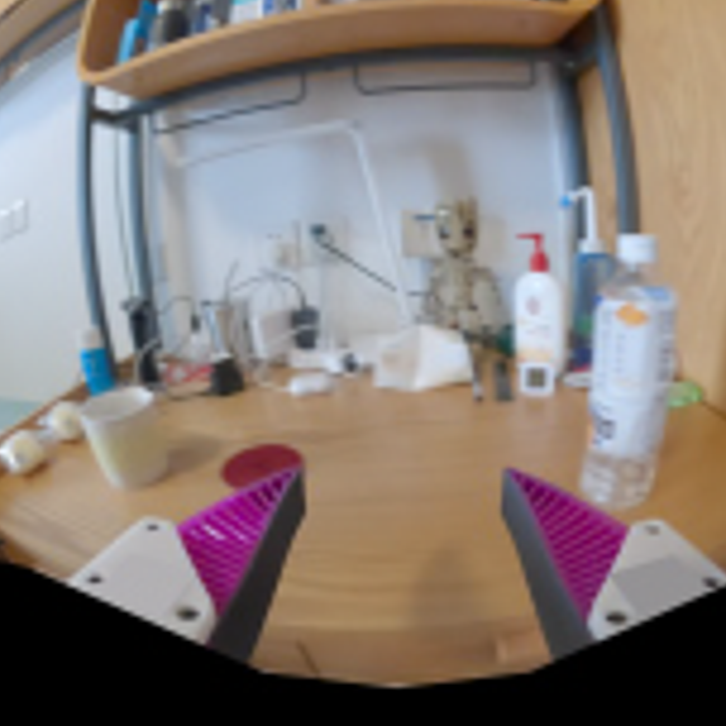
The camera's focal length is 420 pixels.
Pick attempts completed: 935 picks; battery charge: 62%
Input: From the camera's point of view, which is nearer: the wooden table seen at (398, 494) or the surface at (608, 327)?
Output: the surface at (608, 327)
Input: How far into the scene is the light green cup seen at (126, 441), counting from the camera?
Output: approx. 46.4 centimeters
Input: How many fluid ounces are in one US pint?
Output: 16 fluid ounces
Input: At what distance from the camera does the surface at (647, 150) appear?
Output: approx. 54.9 centimeters
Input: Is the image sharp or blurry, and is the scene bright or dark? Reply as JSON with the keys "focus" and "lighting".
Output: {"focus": "blurry", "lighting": "bright"}
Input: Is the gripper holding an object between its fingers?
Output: No, it's empty.
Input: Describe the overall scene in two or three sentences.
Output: A two-fingered gripper with magenta ribbed inner surfaces reaches over a wooden desk with a shelf above it. On the desk are a cup, a dark red disc, a clear bottle with a white cap, a pump bottle with a red top and a small wooden-looking figure. Cables, plugs and other small items are gathered along the wall at the back.
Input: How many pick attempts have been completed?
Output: 935 picks
